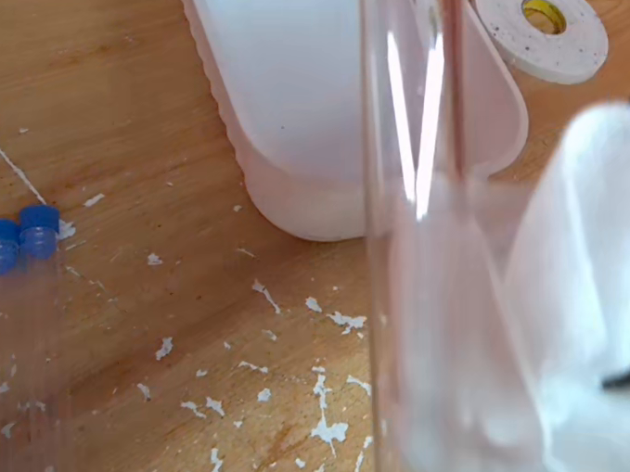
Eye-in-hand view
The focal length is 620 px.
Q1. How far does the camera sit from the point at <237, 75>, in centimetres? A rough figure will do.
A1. 40

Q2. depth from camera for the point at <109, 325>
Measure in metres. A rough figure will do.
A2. 0.31

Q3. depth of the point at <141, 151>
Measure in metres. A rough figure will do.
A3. 0.36

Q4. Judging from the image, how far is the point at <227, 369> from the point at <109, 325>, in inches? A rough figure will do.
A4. 2

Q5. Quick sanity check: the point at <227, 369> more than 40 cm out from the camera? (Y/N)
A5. N.

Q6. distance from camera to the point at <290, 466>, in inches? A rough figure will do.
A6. 11

